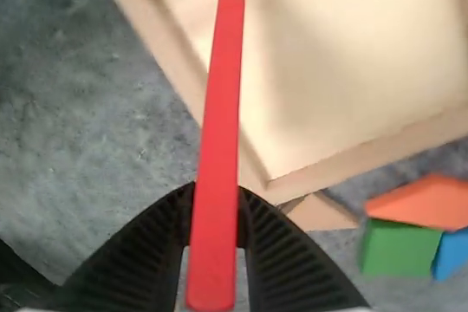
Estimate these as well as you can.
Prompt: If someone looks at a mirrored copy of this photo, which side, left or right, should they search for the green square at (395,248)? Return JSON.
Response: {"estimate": "left"}

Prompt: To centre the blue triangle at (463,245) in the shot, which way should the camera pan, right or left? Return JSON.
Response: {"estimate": "right"}

